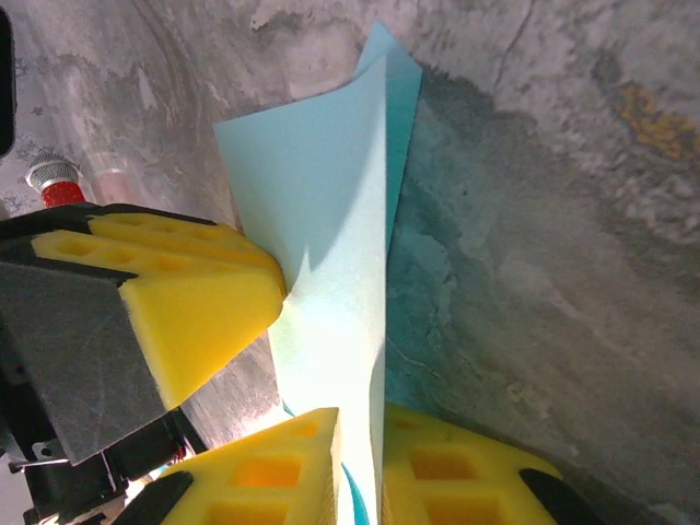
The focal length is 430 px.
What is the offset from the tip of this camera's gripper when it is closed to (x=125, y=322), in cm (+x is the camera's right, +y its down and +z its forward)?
(-5.3, -2.2, 0.5)

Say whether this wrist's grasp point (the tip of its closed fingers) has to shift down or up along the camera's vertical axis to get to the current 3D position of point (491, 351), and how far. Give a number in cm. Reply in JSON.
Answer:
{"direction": "up", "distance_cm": 2.0}

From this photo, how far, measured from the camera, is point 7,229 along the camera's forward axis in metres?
0.124

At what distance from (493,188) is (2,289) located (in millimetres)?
107

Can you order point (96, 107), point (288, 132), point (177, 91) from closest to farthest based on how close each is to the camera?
1. point (288, 132)
2. point (177, 91)
3. point (96, 107)

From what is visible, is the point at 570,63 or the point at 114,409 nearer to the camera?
the point at 570,63

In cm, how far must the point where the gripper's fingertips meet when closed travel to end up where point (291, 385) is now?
6.3

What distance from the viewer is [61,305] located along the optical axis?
0.097 metres

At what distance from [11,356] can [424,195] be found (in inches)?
4.38

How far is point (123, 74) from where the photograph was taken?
20.9 cm

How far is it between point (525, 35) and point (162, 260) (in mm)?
96

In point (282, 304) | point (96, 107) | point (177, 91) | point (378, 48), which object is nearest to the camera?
point (378, 48)

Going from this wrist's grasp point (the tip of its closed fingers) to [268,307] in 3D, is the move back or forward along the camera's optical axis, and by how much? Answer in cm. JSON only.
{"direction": "forward", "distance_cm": 2.7}

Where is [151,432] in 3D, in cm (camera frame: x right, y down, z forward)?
(-21.4, 18.1, 45.3)

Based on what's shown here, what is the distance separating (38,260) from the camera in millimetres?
98

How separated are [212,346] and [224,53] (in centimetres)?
7.9

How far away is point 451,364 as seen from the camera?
0.268 feet

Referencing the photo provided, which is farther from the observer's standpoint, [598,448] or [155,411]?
[155,411]

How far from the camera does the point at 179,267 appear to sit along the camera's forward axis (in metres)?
0.110

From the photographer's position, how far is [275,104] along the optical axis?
103mm

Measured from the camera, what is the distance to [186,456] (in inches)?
18.56

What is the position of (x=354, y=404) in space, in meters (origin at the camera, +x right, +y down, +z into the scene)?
(0.001, 0.038, 0.115)

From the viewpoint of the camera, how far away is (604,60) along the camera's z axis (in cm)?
4.6

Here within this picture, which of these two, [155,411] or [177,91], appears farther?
[177,91]

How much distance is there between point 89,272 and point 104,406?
0.117 feet

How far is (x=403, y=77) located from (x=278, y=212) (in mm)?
59

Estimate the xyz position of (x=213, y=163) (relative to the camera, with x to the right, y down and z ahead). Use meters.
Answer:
(-0.048, -0.034, 0.147)
